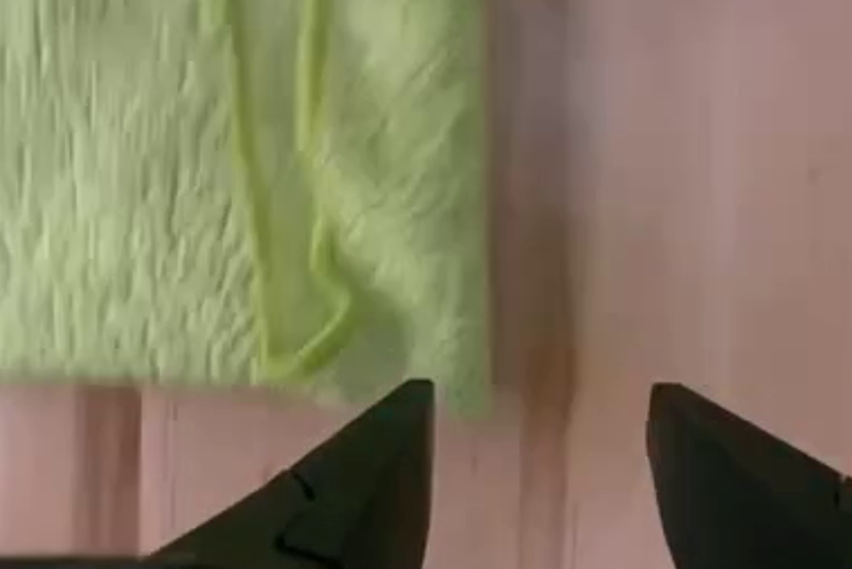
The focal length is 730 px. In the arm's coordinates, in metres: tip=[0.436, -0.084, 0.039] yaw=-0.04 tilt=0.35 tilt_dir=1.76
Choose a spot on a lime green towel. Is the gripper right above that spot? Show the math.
Lime green towel: at (127, 82)
Going straight down, the gripper lands at: (556, 381)
Gap right in the picture ≈ -0.091 m
Gap up in the picture ≈ 0.064 m
Picture right, in the arm's axes = (cos(yaw), sin(yaw)) = (cos(-0.04), sin(-0.04)) = (0.999, -0.040)
Picture up, in the arm's axes = (-sin(yaw), cos(yaw)) = (0.040, 0.999)
Move = gap right * picture right + gap up * picture up = -0.091 * (0.999, -0.040) + 0.064 * (0.040, 0.999) = (-0.088, 0.068) m
Goal = tip + move = (0.436, -0.084) + (-0.088, 0.068) = (0.348, -0.016) m
Length of the move = sqrt((-0.088)^2 + 0.068^2) = 0.111 m
Lined up (within 0.02 m)? 0.111 >= 0.02, so no
